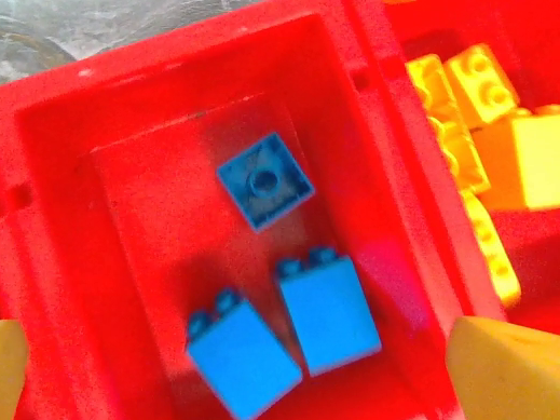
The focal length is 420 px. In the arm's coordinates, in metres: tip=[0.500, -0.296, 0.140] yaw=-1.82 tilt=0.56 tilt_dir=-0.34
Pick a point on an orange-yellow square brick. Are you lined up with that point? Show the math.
Orange-yellow square brick: at (486, 94)
Going straight down, the gripper lands at: (222, 287)
Gap right in the image ~ 0.113 m
Gap up in the image ~ 0.082 m
Image right, in the arm's axes = (cos(yaw), sin(yaw)) = (cos(-1.82), sin(-1.82)) = (-0.247, -0.969)
Image up, in the arm's axes = (-sin(yaw), cos(yaw)) = (0.969, -0.247)
Move = gap right * image right + gap up * image up = 0.113 * (-0.247, -0.969) + 0.082 * (0.969, -0.247) = (0.052, -0.130) m
New position = tip + move = (0.500, -0.296) + (0.052, -0.130) = (0.552, -0.426) m
Distance to move = sqrt(0.052**2 + (-0.130)**2) = 0.140 m
Lined up (within 0.02 m)? 0.140 >= 0.02, so no
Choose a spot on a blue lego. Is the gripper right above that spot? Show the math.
Blue lego: at (246, 366)
Going straight down, the gripper lands at: (222, 287)
Gap right in the image ~ 0.010 m
Gap up in the image ~ -0.030 m
Image right, in the arm's axes = (cos(yaw), sin(yaw)) = (cos(-1.82), sin(-1.82)) = (-0.247, -0.969)
Image up, in the arm's axes = (-sin(yaw), cos(yaw)) = (0.969, -0.247)
Move = gap right * image right + gap up * image up = 0.010 * (-0.247, -0.969) + (-0.030) * (0.969, -0.247) = (-0.032, -0.002) m
New position = tip + move = (0.500, -0.296) + (-0.032, -0.002) = (0.468, -0.298) m
Distance to move = sqrt((-0.032)**2 + (-0.002)**2) = 0.032 m
Lined up (within 0.02 m)? 0.032 >= 0.02, so no
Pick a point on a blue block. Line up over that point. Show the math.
Blue block: at (264, 180)
Going straight down, the gripper lands at: (222, 287)
Gap right in the image ~ 0.019 m
Gap up in the image ~ 0.047 m
Image right, in the arm's axes = (cos(yaw), sin(yaw)) = (cos(-1.82), sin(-1.82)) = (-0.247, -0.969)
Image up, in the arm's axes = (-sin(yaw), cos(yaw)) = (0.969, -0.247)
Move = gap right * image right + gap up * image up = 0.019 * (-0.247, -0.969) + 0.047 * (0.969, -0.247) = (0.041, -0.030) m
New position = tip + move = (0.500, -0.296) + (0.041, -0.030) = (0.541, -0.326) m
Distance to move = sqrt(0.041**2 + (-0.030)**2) = 0.051 m
Lined up before moving (within 0.02 m)? 0.051 >= 0.02, so no
